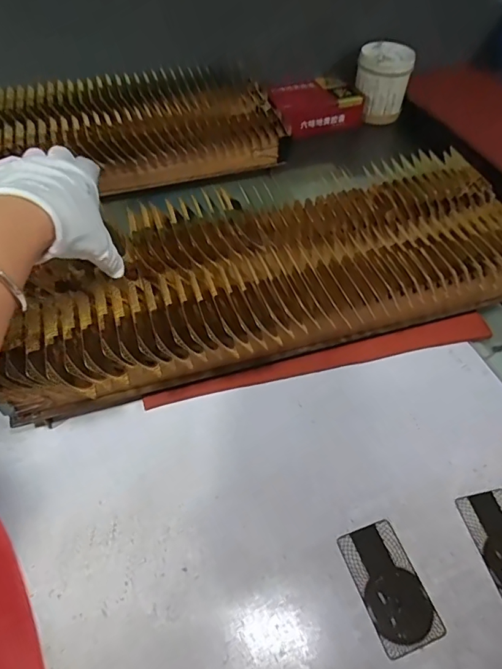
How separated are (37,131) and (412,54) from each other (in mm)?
629

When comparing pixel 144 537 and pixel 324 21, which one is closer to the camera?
pixel 144 537

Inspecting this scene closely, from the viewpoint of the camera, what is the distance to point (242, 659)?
31.6 centimetres

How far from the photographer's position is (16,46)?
0.807 metres

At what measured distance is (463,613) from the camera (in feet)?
1.090

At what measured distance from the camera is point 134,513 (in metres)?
0.373

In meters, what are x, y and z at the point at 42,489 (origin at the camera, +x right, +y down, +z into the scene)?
(-0.183, 0.136, 0.389)

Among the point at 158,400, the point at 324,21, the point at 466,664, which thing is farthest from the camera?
the point at 324,21

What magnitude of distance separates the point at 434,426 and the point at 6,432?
407 mm

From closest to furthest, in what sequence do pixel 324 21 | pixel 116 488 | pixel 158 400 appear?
pixel 116 488, pixel 158 400, pixel 324 21

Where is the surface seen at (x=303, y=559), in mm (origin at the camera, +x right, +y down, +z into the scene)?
(42, 180, 356)

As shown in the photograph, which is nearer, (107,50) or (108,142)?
(108,142)

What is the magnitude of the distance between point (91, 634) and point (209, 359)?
221mm

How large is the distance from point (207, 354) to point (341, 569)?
0.671ft

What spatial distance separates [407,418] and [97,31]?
855mm

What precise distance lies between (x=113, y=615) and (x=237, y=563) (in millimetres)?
98

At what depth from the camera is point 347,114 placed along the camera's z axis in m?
0.809

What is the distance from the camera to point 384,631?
326mm

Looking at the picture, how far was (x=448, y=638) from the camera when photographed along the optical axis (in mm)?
323

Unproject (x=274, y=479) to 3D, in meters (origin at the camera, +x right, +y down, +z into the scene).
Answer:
(0.021, 0.127, 0.390)

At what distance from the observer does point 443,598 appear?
0.339 metres

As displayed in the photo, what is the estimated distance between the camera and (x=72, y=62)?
2.746ft

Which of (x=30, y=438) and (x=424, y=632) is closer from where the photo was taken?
(x=424, y=632)
